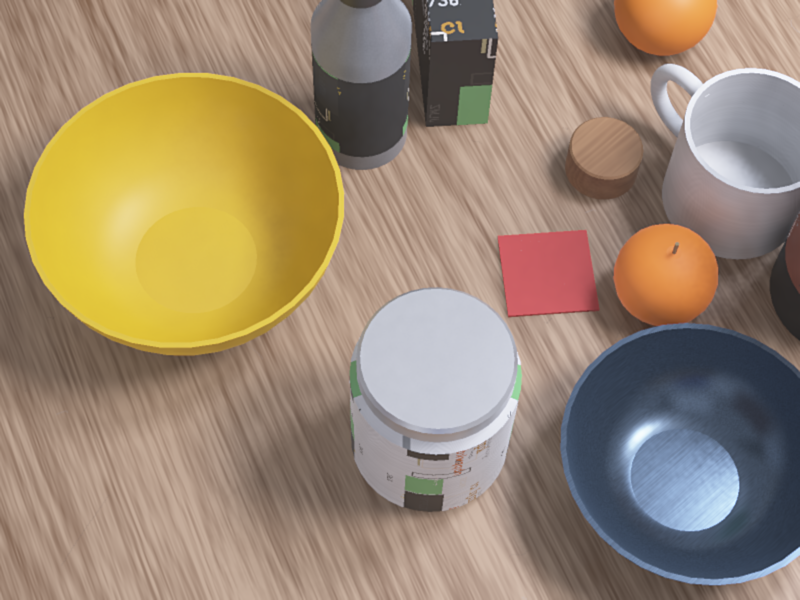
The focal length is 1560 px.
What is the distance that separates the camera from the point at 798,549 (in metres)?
0.809

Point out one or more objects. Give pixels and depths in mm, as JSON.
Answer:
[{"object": "mug", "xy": [740, 148], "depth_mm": 976}, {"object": "cylinder", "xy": [603, 158], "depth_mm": 945}]

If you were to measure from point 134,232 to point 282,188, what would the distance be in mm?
93

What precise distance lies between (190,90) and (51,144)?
0.292 ft

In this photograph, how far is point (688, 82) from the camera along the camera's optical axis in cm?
92.0

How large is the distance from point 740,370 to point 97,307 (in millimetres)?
368

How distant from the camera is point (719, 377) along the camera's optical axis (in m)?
0.884

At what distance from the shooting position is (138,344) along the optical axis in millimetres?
837

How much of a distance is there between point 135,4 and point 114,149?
5.53 inches

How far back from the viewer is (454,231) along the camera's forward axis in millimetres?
949

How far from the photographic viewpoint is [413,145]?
97.7 cm

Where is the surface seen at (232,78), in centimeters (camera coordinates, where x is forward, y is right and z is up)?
(91.4, -9.8, 13.0)

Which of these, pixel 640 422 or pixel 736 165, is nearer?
pixel 640 422

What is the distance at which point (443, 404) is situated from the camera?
774 millimetres

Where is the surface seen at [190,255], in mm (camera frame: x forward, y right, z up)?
(934, -126, 27)

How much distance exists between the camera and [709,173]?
2.895ft

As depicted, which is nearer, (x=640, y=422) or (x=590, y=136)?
(x=640, y=422)
